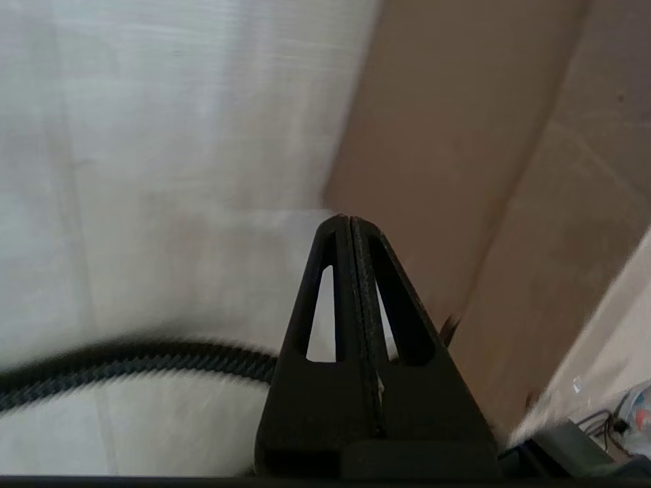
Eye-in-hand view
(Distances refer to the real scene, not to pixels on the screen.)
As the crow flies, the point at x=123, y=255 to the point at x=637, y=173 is 23cm.
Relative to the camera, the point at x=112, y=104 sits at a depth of 19cm.
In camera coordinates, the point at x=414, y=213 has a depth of 19cm.
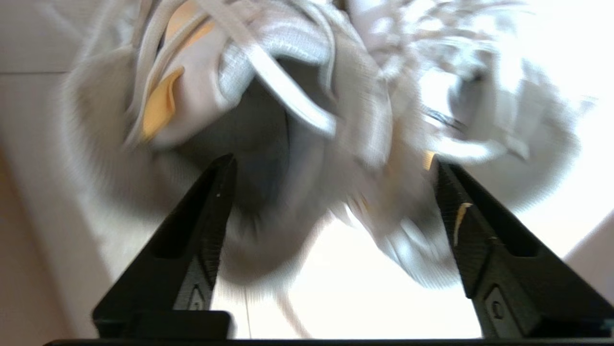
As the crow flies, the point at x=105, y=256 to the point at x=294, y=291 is 15cm.
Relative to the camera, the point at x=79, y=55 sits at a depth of 17cm.
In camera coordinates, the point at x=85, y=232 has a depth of 22cm.
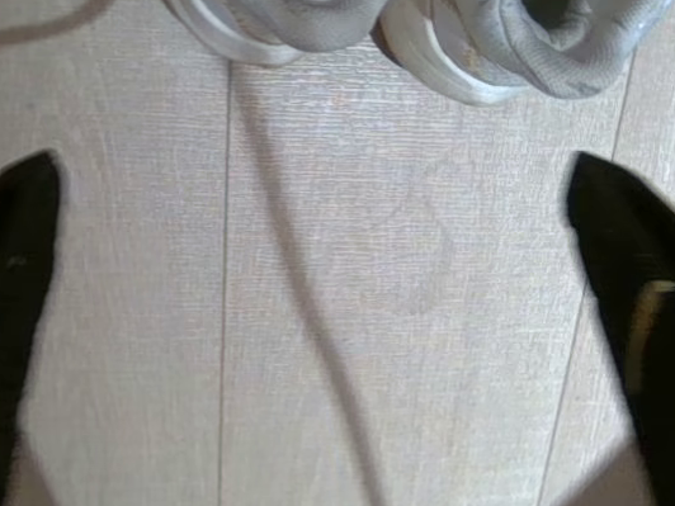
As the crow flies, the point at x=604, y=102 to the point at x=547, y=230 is 7cm.
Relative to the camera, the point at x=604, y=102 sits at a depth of 41cm.
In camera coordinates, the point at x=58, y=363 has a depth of 41cm.
